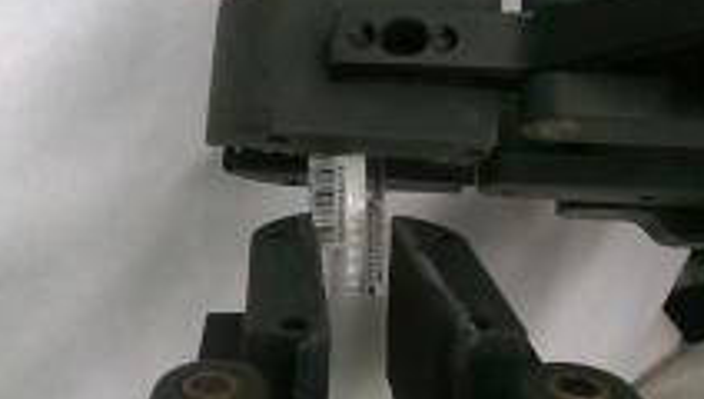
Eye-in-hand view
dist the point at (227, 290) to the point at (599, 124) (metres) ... 0.083
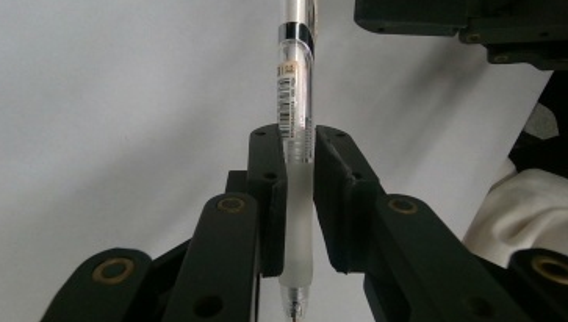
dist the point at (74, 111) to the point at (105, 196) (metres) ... 0.032
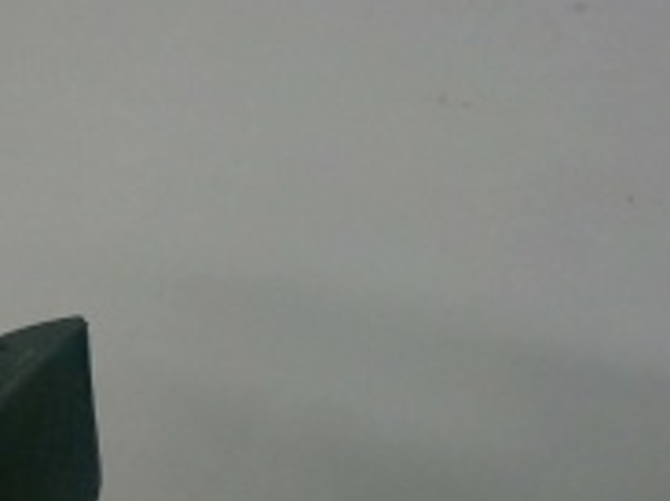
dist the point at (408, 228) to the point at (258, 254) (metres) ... 0.034
